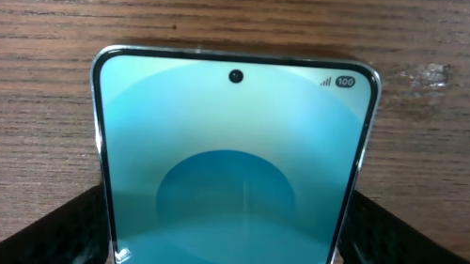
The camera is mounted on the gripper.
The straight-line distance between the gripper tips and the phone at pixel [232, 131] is 3.1 centimeters.
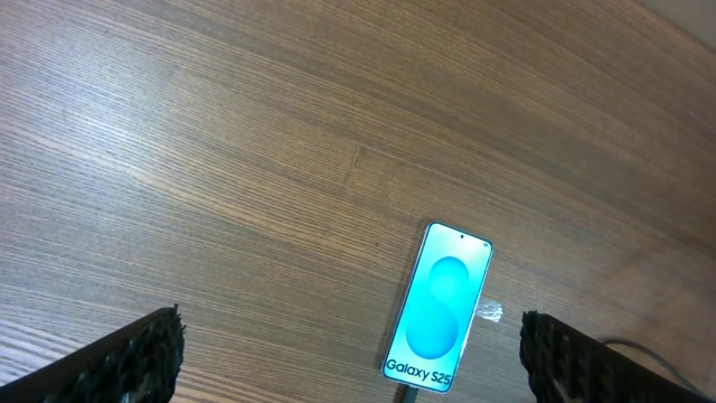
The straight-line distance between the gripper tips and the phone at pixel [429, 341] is 25.8 centimeters.
